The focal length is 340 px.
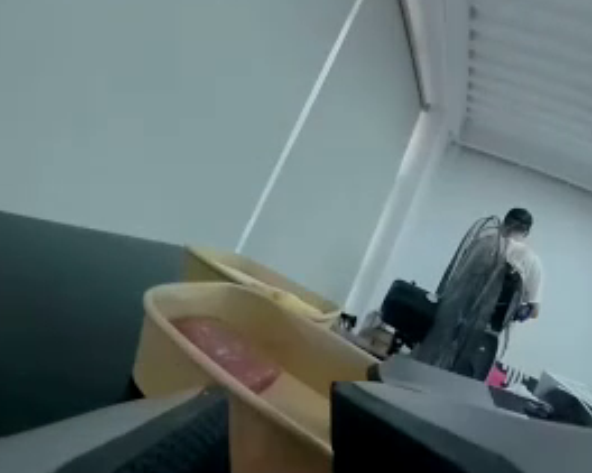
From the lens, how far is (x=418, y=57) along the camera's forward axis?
2.075m

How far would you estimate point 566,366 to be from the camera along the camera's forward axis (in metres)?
2.970

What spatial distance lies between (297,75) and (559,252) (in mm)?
3459

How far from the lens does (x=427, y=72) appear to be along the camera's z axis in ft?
7.467

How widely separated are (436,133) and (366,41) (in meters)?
1.513

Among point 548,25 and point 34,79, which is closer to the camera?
point 34,79

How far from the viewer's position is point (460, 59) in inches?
88.80

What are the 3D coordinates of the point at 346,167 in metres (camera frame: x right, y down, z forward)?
(0.283, -0.388, 1.861)

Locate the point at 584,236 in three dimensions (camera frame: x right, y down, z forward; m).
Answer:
(3.049, 0.031, 3.015)

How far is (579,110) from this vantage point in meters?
2.222

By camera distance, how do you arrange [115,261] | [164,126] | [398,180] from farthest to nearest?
[398,180] → [164,126] → [115,261]

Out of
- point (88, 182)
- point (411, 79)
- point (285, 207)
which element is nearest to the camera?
point (88, 182)

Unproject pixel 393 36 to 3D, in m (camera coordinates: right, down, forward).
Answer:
(0.561, -1.120, 1.706)

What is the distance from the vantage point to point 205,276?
12.12 inches

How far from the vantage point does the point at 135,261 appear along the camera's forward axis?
0.399 metres

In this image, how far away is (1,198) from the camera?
1.763 ft

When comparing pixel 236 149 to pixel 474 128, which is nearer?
pixel 236 149

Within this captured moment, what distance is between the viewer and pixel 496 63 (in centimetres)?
225.1

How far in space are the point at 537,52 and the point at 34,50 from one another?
276.4 centimetres

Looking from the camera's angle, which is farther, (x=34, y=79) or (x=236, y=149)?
(x=236, y=149)

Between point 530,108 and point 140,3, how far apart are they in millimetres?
3171

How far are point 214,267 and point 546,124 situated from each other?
137.91 inches

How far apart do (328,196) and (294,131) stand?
22.62 inches
